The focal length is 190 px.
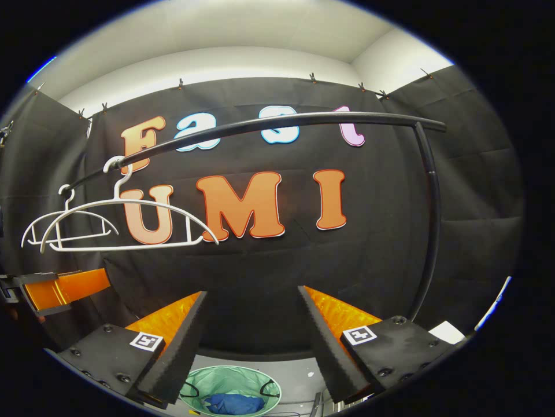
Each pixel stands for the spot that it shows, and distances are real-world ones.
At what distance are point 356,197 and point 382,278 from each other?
580mm

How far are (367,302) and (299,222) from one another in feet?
2.473

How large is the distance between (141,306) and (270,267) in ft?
2.574

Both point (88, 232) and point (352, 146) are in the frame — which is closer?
point (88, 232)

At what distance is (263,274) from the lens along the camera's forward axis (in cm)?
81.3

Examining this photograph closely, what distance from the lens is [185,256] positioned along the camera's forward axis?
750 mm

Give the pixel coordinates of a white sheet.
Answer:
(447, 332)

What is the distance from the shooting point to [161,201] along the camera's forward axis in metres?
0.714

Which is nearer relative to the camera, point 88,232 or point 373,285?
point 88,232

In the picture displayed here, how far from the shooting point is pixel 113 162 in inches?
9.56

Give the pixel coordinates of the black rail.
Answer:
(280, 123)

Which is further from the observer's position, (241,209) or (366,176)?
(366,176)

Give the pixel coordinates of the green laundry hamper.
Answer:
[231, 379]

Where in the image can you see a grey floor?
[297, 371]

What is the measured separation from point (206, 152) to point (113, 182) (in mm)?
470

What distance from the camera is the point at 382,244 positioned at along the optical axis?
927 mm

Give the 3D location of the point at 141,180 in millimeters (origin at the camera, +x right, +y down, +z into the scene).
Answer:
(-638, -160, 703)

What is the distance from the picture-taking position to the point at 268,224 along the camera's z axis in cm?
80.0

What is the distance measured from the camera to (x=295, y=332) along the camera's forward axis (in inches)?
35.08

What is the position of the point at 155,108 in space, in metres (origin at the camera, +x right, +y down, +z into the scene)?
(-0.668, -0.676, 0.751)

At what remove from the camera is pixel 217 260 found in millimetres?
773
